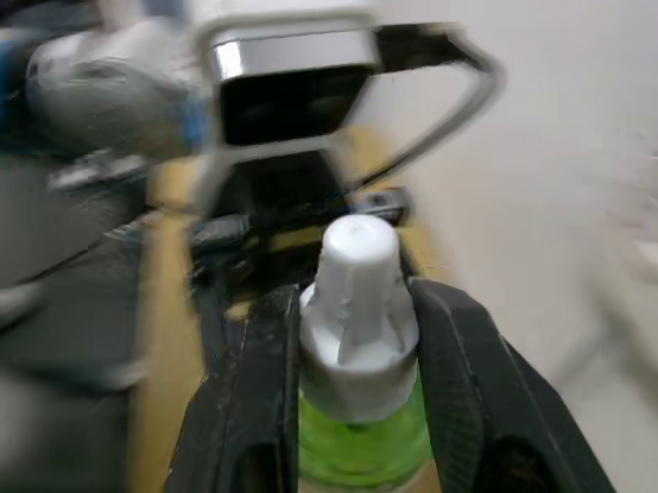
Find the depth of the spot at pixel (361, 48). 12.5cm
Along the viewing direction, how far away is the spot at pixel (242, 397)? 6.5cm
How far back from the lens is the spot at pixel (65, 111)? 24.1cm
Say which is nearer to the lens: the spot at pixel (255, 310) or the spot at pixel (337, 177). the spot at pixel (255, 310)
Work out which of the spot at pixel (305, 137) and the spot at pixel (119, 112) is closer to the camera. the spot at pixel (305, 137)
Please give distance of the spot at pixel (337, 177) from the spot at pixel (361, 48). 5.8cm
How far from the spot at pixel (119, 112) is the spot at pixel (242, 397)? 21.4cm
